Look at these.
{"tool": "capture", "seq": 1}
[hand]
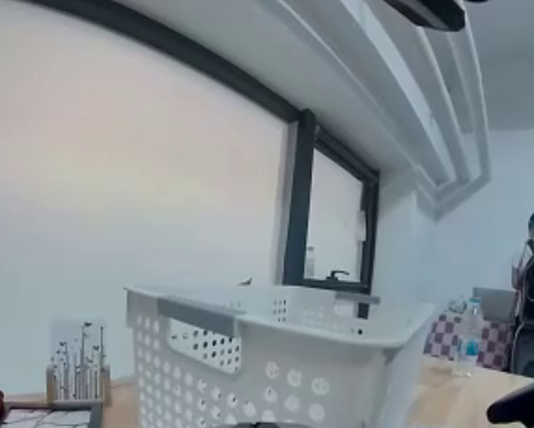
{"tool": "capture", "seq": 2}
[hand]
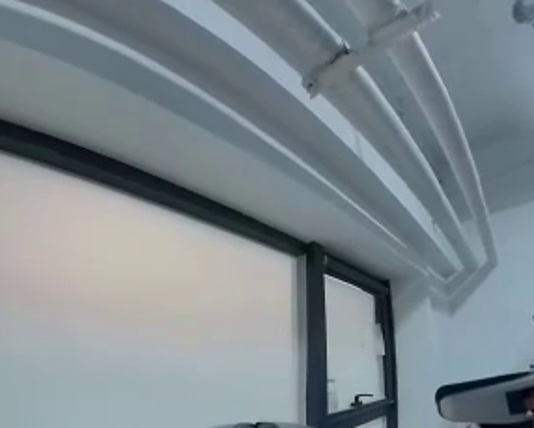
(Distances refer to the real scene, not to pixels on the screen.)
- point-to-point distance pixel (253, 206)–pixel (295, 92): 0.44 m.
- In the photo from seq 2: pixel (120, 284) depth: 0.77 m.
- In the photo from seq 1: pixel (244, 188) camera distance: 1.22 m.
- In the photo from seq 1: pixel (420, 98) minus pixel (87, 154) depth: 0.84 m.
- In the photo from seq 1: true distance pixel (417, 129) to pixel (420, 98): 0.29 m.
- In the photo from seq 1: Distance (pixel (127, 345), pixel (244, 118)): 1.02 m.
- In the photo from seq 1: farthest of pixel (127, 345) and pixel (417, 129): Pixel (417, 129).
